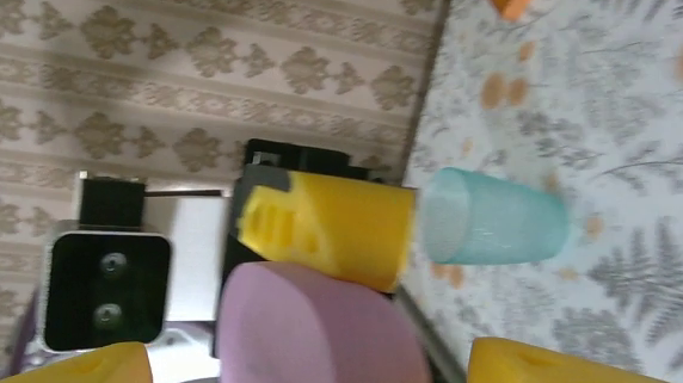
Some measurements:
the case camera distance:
80 millimeters
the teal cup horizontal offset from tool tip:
right: 138 millimeters
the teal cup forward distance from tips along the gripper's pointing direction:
223 millimeters
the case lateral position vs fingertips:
right: 1 millimeter
